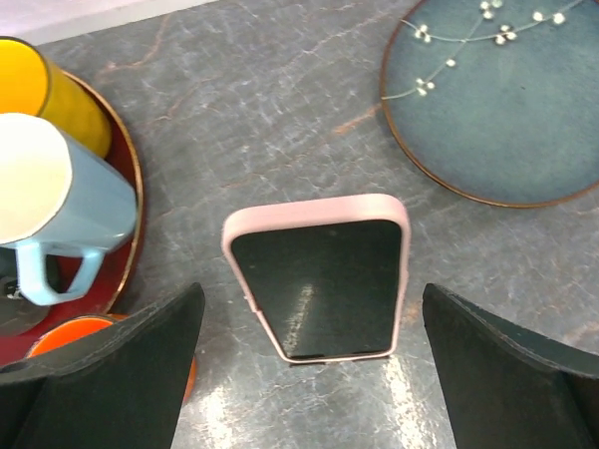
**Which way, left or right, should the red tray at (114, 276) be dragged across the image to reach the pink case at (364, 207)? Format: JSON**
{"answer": "right"}

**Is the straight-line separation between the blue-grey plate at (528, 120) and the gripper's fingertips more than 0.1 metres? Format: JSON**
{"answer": true}

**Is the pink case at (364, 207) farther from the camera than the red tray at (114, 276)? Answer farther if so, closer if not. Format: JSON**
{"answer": "closer"}

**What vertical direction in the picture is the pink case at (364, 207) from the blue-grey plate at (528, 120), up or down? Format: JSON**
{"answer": "down"}

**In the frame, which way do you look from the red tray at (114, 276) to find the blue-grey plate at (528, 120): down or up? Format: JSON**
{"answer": "up"}

